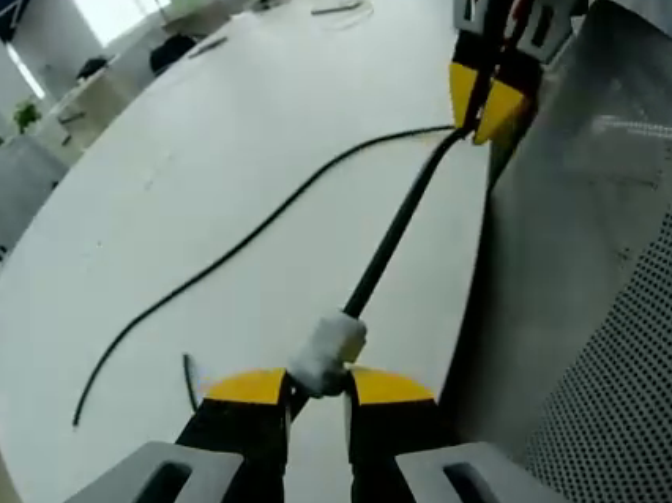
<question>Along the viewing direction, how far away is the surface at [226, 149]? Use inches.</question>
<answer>20.7</answer>
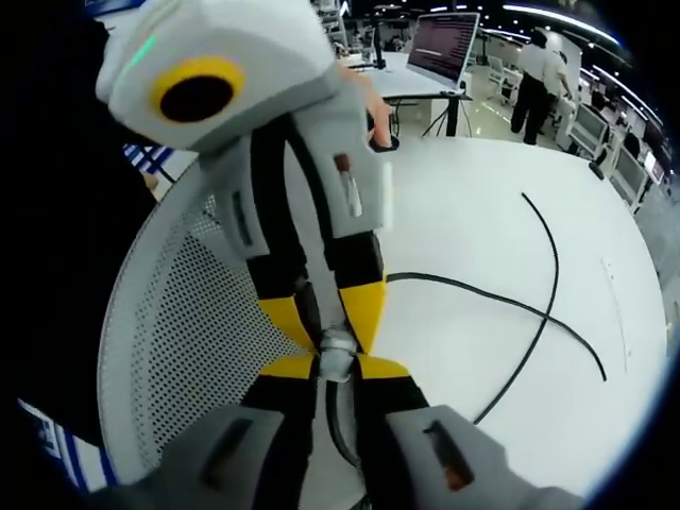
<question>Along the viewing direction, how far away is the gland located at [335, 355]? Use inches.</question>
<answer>4.1</answer>
